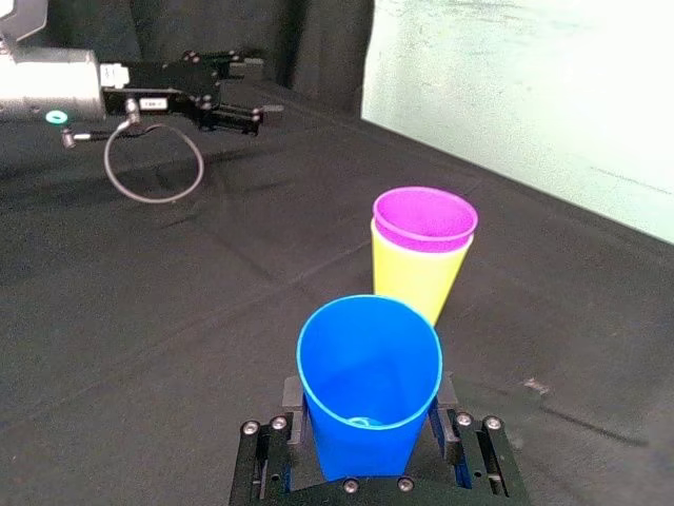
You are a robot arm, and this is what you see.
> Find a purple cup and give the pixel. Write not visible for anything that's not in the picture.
<425, 219>
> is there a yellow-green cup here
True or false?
true
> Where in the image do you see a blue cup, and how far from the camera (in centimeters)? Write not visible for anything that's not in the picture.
<369, 385>, 20 cm
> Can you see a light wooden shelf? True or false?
false
